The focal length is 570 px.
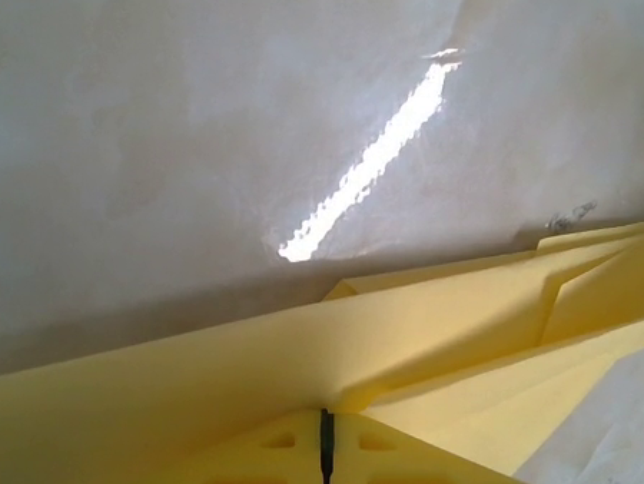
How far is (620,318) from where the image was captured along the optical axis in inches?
4.44

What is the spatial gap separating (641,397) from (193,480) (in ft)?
0.394

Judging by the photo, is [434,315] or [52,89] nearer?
[52,89]

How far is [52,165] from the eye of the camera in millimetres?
68

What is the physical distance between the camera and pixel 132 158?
72mm

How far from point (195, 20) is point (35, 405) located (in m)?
0.053

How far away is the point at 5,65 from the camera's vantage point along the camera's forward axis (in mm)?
63

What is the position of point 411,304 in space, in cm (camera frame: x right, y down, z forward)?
(1.4, 1.0, 9.1)

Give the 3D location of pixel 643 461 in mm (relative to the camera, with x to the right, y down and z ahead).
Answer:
(87, 59, 150)

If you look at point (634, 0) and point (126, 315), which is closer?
point (126, 315)

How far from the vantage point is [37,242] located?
0.230ft

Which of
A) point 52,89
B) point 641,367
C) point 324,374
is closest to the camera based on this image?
point 52,89

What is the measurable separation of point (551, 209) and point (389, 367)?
44 mm

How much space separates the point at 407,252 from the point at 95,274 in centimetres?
4.9

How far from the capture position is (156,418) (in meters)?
0.078

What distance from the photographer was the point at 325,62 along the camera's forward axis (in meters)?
0.078

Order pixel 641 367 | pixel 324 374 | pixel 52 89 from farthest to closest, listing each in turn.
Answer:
pixel 641 367 > pixel 324 374 > pixel 52 89

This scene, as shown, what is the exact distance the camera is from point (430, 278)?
9.3 centimetres

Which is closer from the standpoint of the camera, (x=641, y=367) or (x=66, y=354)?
(x=66, y=354)

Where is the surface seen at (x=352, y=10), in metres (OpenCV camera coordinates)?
(0.004, -0.032, 0.078)

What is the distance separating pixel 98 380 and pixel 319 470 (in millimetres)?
31

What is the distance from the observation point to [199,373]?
0.257 feet

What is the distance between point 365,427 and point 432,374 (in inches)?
0.77
